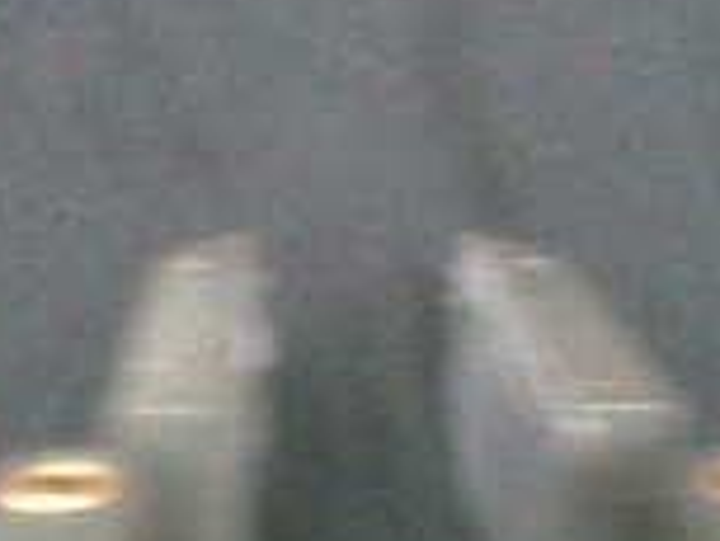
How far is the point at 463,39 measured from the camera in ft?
0.444

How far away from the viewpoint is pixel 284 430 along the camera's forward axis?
0.110 meters

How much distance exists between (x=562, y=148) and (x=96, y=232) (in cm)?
5.8

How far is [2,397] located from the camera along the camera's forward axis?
0.106 m

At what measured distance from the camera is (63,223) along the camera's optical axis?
11.7 centimetres

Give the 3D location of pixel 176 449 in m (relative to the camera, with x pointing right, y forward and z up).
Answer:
(-0.014, 0.074, -0.013)

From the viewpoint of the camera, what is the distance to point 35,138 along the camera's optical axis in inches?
4.83

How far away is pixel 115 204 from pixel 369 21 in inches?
1.65

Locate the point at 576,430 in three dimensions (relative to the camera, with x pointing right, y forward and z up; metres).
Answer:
(0.016, 0.077, -0.012)

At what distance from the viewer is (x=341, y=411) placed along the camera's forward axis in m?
0.111

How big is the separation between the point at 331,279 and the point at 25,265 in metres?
0.035

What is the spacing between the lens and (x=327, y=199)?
122 millimetres

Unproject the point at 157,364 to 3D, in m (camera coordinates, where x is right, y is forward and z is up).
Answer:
(-0.017, 0.083, -0.008)

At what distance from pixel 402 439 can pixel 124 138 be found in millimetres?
50

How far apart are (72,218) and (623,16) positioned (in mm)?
78

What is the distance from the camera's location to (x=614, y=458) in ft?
0.251

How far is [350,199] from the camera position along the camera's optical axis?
12.3 cm

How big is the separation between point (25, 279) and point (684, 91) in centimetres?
8.7
